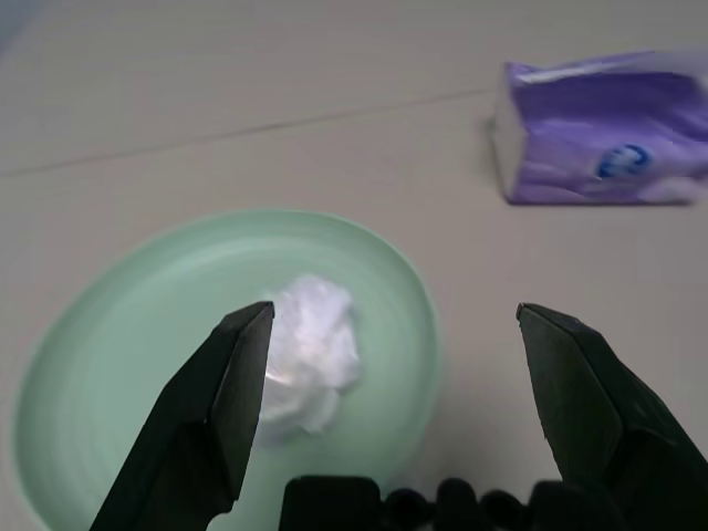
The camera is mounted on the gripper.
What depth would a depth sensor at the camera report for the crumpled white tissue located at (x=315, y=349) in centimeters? 18.2cm
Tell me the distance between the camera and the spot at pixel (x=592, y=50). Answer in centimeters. 43.1cm
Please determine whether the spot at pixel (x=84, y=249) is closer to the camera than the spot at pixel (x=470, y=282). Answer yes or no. No
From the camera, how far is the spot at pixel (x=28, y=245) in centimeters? 30.1cm
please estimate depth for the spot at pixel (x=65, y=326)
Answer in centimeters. 21.5cm
